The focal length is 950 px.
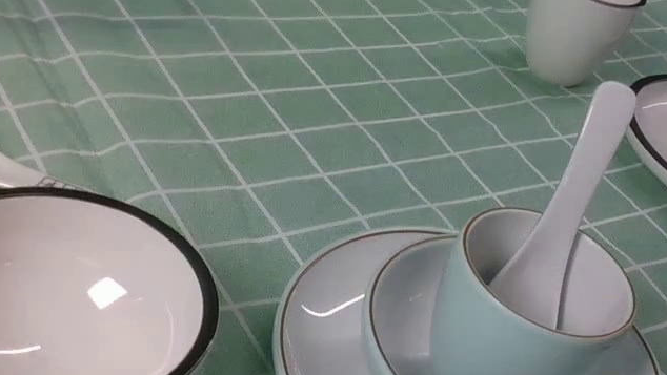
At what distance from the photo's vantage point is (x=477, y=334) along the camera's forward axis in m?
0.352

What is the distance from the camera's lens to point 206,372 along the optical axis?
397 mm

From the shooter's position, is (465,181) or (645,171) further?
(645,171)

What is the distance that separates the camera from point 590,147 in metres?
0.369

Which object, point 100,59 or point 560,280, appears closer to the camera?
point 560,280

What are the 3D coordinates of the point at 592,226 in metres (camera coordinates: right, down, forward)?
(0.156, 0.023, 0.561)

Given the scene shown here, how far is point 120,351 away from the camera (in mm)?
366

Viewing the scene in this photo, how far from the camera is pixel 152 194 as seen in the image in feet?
1.554

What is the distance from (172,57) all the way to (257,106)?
6.1 centimetres

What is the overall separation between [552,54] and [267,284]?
1.063 feet

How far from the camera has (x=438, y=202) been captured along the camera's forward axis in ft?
1.763

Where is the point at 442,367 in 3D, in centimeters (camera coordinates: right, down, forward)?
(4.3, 7.2, 37.7)

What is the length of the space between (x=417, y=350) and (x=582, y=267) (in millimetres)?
79

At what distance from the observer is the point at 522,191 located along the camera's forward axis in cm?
57.1

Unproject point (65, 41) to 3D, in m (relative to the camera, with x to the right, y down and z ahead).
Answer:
(-0.150, -0.083, 0.557)

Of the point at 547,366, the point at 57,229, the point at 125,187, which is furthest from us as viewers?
the point at 125,187

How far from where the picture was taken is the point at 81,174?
0.473 metres

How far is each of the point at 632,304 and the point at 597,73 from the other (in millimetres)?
399

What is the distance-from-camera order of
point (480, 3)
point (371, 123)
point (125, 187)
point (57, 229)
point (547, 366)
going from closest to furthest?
point (547, 366) < point (57, 229) < point (125, 187) < point (371, 123) < point (480, 3)

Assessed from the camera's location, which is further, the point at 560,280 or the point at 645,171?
the point at 645,171

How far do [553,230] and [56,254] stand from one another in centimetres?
19.8

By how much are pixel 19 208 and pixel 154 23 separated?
0.833 ft

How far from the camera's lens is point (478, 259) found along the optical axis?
0.383 meters
